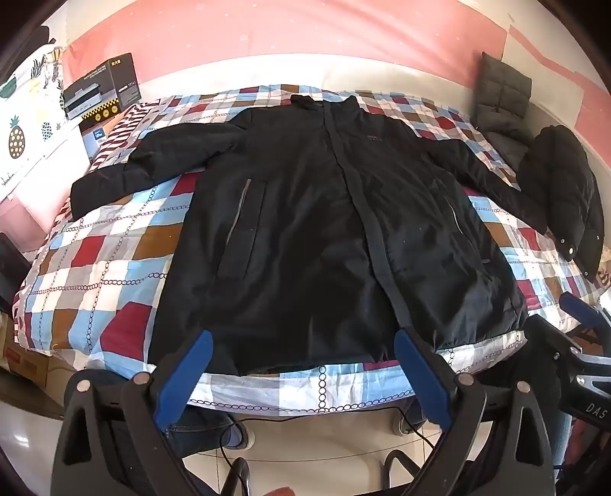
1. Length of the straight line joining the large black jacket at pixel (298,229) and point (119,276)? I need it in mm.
about 259 millimeters
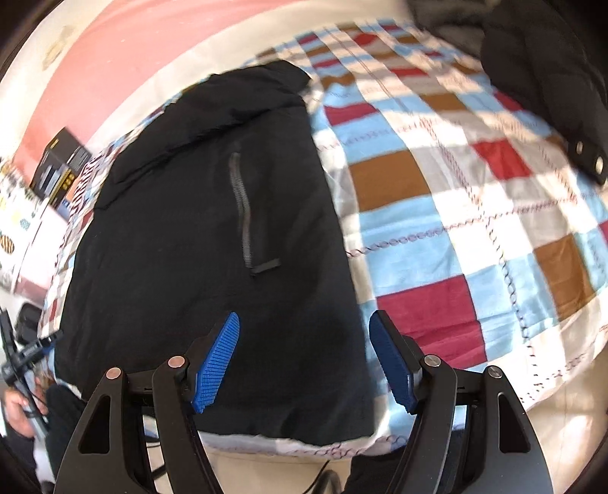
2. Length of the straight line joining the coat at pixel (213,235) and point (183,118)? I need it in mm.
about 249 millimeters
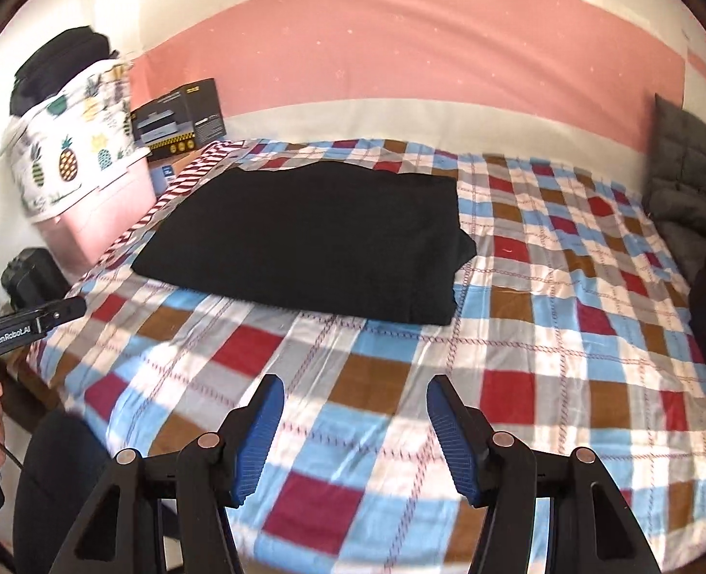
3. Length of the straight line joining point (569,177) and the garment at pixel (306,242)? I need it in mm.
about 784 millimeters
